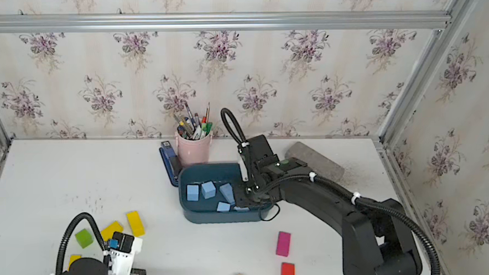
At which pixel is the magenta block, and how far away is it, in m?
(283, 240), 0.994 m
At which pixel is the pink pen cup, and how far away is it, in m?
(189, 152), 1.132 m
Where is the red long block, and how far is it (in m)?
(287, 269), 0.953 m
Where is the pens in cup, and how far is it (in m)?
(192, 128), 1.125 m
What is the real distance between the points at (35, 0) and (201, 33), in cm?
40.1
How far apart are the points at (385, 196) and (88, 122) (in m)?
0.87
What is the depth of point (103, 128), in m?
1.23
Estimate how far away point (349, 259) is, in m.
0.58
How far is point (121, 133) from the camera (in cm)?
125.0
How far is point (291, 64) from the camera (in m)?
1.09
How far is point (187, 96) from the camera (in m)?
1.16
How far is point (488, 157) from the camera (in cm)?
89.4
